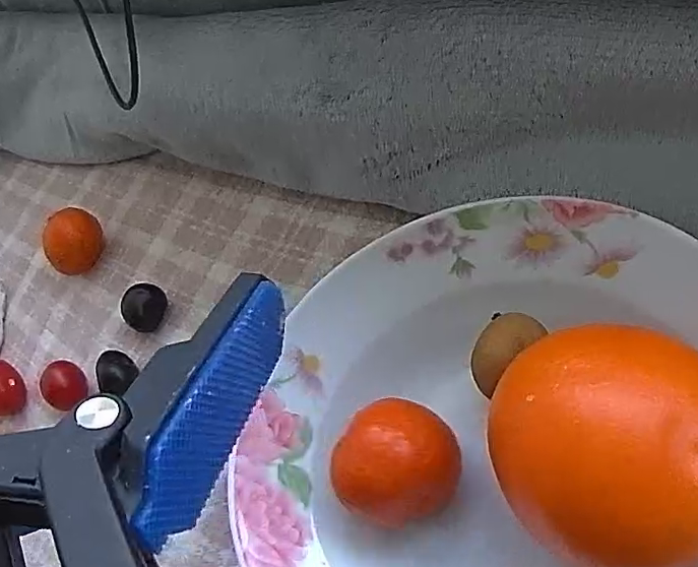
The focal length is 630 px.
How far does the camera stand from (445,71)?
0.675ft

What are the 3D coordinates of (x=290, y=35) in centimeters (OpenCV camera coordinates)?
(-2.7, -9.8, 23.9)

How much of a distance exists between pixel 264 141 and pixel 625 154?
15.4cm

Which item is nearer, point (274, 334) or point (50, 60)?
point (274, 334)

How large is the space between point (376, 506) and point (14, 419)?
0.778ft

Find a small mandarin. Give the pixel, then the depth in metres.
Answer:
(396, 460), 0.178 metres

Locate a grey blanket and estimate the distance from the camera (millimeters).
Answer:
[605, 105], 182 millimeters

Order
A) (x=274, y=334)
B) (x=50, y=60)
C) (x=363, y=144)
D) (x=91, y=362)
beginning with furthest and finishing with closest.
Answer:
1. (x=50, y=60)
2. (x=91, y=362)
3. (x=363, y=144)
4. (x=274, y=334)

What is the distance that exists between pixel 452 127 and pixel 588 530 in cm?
14.3

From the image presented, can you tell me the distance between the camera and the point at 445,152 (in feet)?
0.725

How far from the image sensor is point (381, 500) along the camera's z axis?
0.181 meters

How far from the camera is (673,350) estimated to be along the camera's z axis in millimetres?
137

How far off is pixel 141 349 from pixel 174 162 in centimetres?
11.3

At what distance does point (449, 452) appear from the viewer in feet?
0.598

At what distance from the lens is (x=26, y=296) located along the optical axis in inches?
13.98

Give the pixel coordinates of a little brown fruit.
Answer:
(508, 349)

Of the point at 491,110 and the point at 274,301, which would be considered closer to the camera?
the point at 274,301

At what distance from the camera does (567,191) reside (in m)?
0.203

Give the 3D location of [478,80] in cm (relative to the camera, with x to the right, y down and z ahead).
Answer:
(4.3, -6.9, 20.2)

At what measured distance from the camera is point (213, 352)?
0.099 metres
